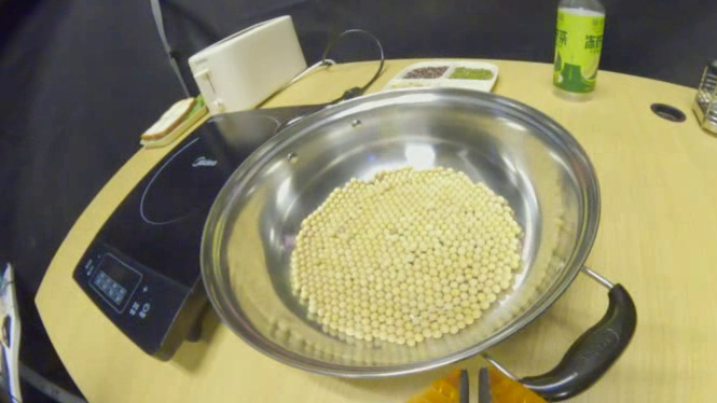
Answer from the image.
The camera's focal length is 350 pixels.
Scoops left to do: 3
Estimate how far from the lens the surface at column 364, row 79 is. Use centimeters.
about 62.5 centimetres
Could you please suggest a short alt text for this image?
A steel pan of pale round beans beside a black cooktop on a wooden table.
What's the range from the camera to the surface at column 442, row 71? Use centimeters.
about 53.8 centimetres
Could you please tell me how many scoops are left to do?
There are 3 scoops left to do.
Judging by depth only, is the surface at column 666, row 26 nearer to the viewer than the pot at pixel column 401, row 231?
nope
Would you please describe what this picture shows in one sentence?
A large shiny metal pan holding many small, round, pale yellow beans is in the foreground, with a black induction cooktop, a white toaster, a divided tray and a green-labelled bottle on a light wooden table around it.
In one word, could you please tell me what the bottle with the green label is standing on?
Table
